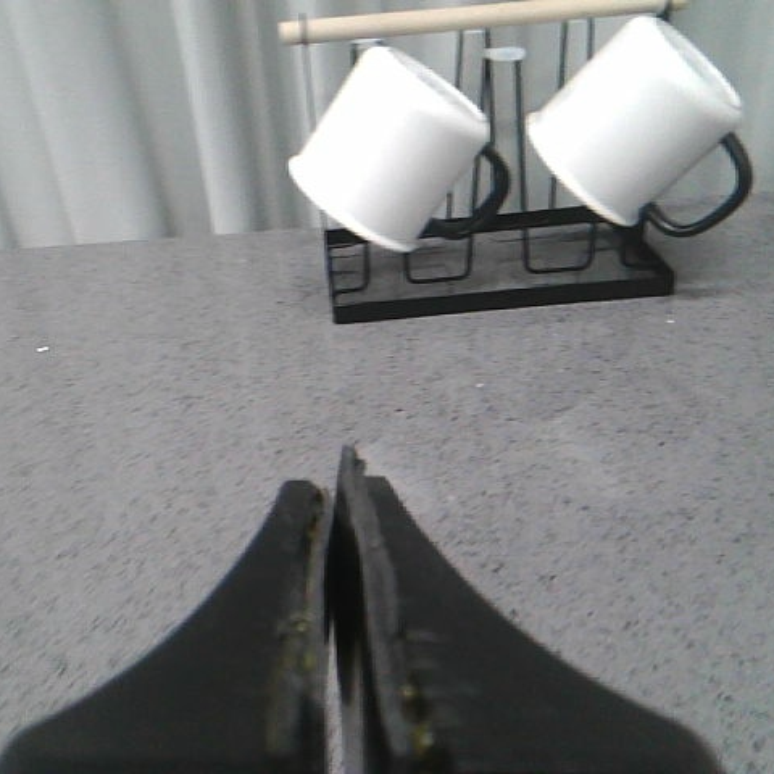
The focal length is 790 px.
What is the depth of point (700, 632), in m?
0.304
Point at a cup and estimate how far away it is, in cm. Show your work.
Pixel: (649, 105)
Opposite edges: (583, 67), (726, 216)
Apparent span = sqrt((726 - 583)^2 + (216 - 67)^2) = 207 px
Actual span: about 12.0 cm
Depth = focal length * actual span / apparent span = 790 * 12.0 / 207 = 45.8 cm
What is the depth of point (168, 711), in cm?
6.1
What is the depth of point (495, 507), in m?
0.370
